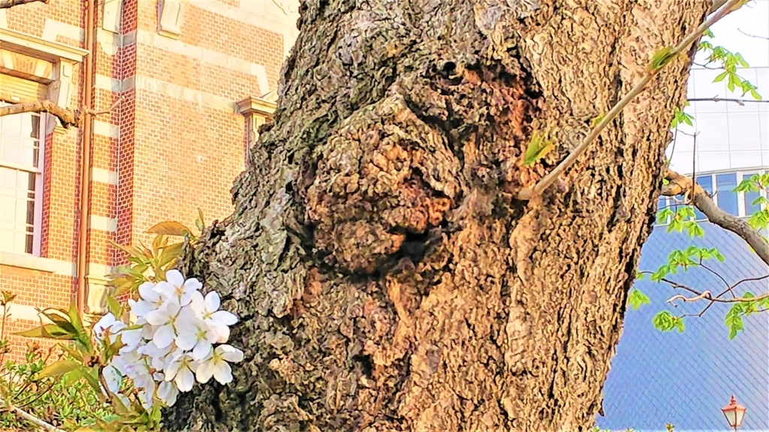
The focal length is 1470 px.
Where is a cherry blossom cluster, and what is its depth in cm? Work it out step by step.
Location: (170, 340)
Edge pixels: (104, 376), (227, 311)
Size in the image = sqrt((227 - 104)^2 + (376 - 311)^2) = 139 px
Physical size ≈ 12.1 cm
Depth = focal length * physical size / size in the image = 1470 * 12.1 / 139 = 128.0 cm
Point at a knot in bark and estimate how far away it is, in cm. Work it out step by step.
Location: (380, 187)
Edge pixels: (342, 269), (415, 115)
Size in the image = sqrt((415 - 342)^2 + (269 - 115)^2) = 170 px
Physical size ≈ 14.9 cm
Depth = focal length * physical size / size in the image = 1470 * 14.9 / 170 = 128.8 cm
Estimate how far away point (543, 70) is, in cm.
129.3
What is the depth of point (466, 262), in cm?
128.3
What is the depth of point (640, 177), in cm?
134.2
